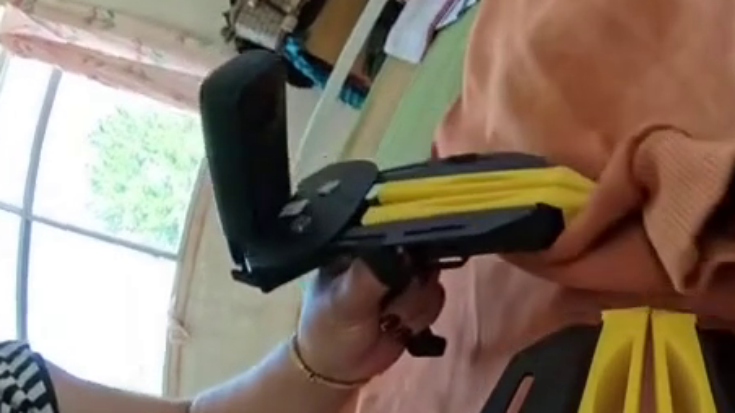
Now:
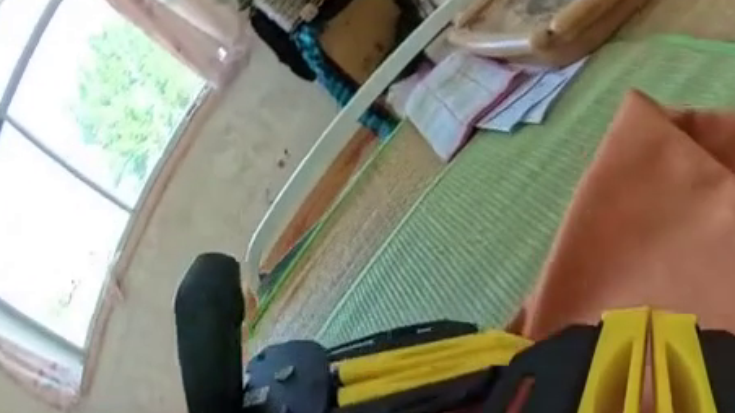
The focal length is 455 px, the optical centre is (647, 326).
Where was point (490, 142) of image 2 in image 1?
[446, 33]
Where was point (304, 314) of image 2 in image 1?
hidden
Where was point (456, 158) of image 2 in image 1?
[425, 57]
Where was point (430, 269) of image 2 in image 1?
[415, 129]
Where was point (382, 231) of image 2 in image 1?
[382, 133]
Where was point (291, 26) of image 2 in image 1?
[277, 41]
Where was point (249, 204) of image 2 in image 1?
hidden
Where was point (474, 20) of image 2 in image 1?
out of view
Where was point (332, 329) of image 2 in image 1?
hidden
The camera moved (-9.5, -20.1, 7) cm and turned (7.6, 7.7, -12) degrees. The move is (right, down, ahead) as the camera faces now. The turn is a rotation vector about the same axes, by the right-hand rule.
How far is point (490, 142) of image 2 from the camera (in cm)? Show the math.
Match in image 1: (446, 33)
Lens distortion: too large to triangulate
Estimated depth ≈ 51.4 cm
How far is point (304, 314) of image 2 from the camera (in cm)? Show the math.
Match in image 1: hidden, so can't triangulate
Estimated depth ≈ 60.6 cm
